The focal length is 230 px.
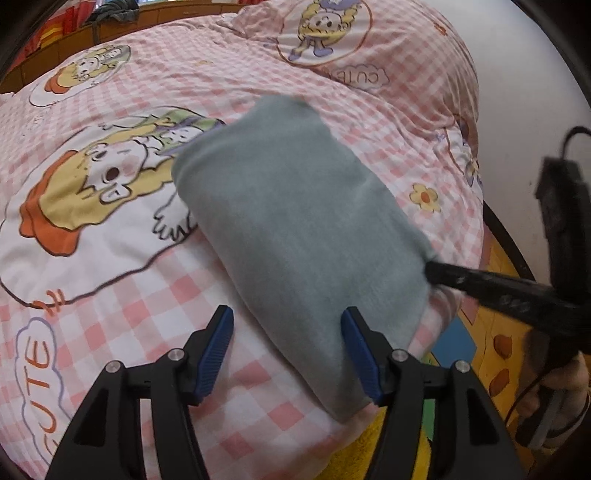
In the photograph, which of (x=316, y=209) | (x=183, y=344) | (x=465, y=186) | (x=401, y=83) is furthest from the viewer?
(x=401, y=83)

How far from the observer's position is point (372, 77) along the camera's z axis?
389 millimetres

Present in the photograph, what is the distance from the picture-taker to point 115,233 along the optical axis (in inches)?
5.48

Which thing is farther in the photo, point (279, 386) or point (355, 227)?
point (355, 227)

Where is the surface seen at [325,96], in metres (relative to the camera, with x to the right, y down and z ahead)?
(0.074, -0.294, 0.348)

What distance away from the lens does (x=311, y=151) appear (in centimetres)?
15.6

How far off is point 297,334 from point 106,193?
0.200m

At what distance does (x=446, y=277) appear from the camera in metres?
0.149

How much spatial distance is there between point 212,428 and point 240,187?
0.139m

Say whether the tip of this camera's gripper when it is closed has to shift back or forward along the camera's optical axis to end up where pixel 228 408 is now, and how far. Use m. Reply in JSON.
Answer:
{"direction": "back", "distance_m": 0.030}

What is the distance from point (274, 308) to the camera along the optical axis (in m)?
0.118

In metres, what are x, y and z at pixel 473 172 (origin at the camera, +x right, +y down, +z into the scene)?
(0.440, -0.187, 0.369)

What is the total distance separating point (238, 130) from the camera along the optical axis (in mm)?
139

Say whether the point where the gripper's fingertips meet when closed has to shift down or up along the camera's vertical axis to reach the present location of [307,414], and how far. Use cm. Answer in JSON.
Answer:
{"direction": "down", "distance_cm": 5.8}

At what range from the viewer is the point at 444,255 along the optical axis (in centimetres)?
21.3

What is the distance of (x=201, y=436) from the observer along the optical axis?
0.284 feet

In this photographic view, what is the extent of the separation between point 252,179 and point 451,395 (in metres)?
0.144

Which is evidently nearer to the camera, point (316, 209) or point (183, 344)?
point (183, 344)

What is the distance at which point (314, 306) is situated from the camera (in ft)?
0.377

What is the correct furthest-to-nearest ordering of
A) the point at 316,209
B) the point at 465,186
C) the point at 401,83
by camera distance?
1. the point at 401,83
2. the point at 465,186
3. the point at 316,209

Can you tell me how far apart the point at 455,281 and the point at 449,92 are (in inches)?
20.61

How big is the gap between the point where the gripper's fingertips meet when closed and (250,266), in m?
0.035

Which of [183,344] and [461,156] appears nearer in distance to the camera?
[183,344]

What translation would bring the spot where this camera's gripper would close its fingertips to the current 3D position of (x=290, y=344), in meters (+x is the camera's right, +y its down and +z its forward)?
(0.003, 0.015, -0.014)

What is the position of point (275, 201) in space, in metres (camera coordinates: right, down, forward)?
(-0.006, -0.030, 0.128)

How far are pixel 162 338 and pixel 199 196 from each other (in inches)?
3.51

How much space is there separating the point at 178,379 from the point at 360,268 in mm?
114
